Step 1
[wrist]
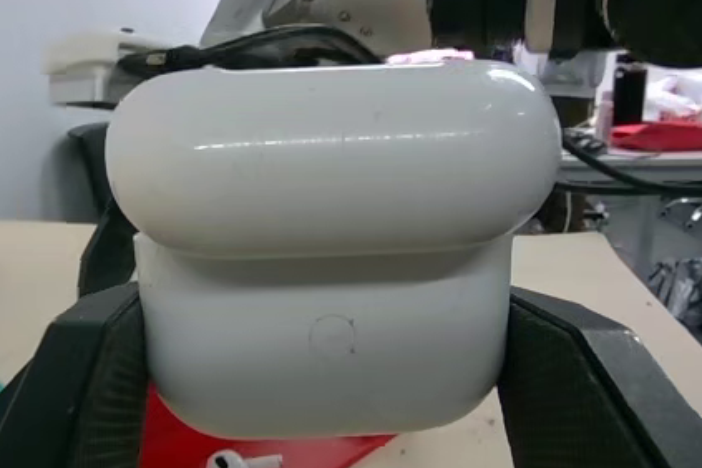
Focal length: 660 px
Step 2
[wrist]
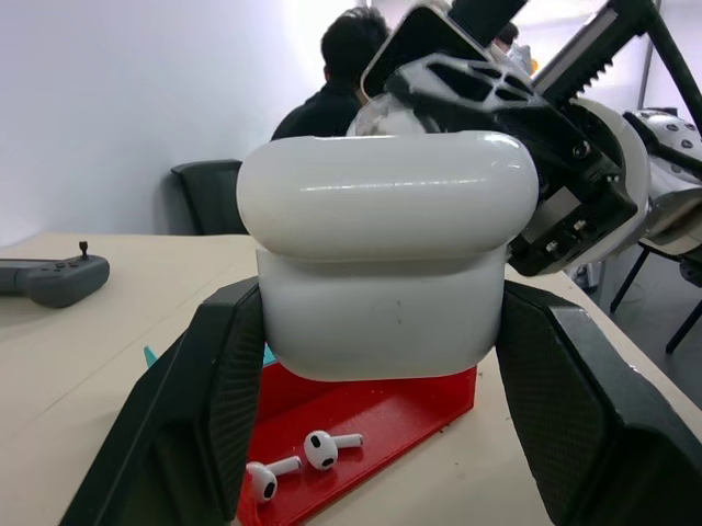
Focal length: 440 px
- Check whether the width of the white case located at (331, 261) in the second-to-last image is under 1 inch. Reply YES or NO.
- NO
